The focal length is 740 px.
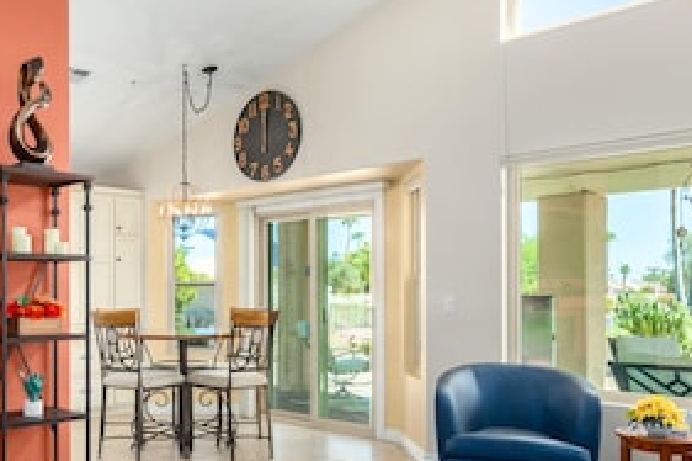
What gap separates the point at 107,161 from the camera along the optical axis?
789cm

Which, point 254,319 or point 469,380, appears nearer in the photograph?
point 469,380

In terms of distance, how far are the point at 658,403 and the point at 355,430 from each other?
3166 millimetres

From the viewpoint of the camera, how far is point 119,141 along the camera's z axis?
24.3ft

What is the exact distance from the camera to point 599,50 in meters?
4.84

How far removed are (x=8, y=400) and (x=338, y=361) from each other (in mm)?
3542

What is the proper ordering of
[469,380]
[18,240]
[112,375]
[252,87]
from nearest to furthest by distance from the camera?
[18,240], [469,380], [112,375], [252,87]

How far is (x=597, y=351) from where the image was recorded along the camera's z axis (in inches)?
194

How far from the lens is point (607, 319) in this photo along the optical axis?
4.93 m

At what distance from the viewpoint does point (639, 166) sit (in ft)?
15.9

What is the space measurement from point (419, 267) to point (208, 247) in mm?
2678

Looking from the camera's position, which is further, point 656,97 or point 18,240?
point 656,97

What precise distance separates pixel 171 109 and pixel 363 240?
2.18 metres

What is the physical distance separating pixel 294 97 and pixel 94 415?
3671 mm

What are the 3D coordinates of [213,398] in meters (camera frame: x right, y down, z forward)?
(-1.38, 1.73, 7.41)

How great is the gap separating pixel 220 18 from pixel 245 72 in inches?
42.4

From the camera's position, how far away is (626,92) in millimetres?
4739

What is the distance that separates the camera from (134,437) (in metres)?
5.69

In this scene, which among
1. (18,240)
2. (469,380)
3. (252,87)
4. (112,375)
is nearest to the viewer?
(18,240)

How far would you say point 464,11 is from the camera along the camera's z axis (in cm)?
538

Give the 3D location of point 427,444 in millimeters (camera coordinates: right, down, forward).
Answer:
(547, 1547, 5460)

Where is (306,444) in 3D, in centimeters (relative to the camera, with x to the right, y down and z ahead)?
(-34, 175, 598)
